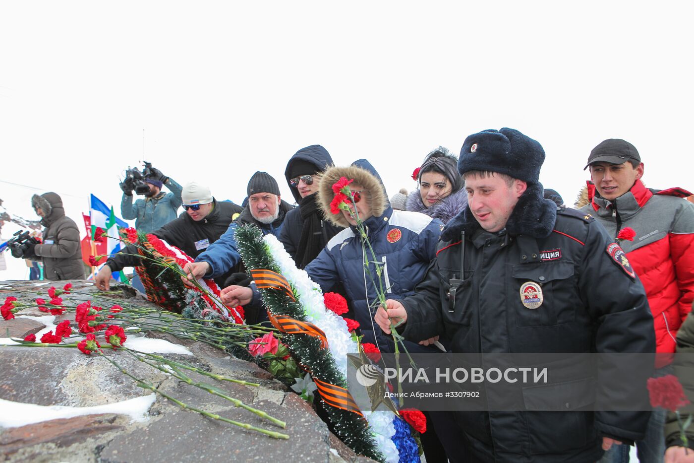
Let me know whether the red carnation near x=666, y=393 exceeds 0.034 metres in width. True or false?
true
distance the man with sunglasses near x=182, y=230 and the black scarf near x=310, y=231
About 0.91 metres.
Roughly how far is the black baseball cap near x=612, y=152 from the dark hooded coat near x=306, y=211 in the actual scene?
Roughly 1.33 metres in a straight line.
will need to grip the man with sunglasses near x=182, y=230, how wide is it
Just about 0.57 metres.
